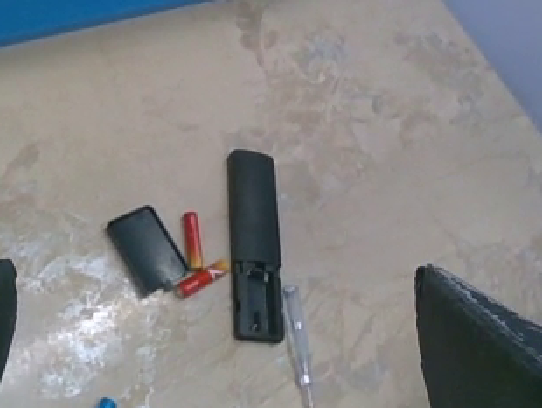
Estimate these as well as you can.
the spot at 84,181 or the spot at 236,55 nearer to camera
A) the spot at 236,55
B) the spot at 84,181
B) the spot at 84,181
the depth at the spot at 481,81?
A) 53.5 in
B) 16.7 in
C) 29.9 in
C) 29.9 in
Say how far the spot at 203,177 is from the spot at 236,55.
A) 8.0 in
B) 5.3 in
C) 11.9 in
B) 5.3 in
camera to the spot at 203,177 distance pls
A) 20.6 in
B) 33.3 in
A) 20.6 in
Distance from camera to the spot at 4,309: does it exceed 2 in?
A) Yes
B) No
A) Yes
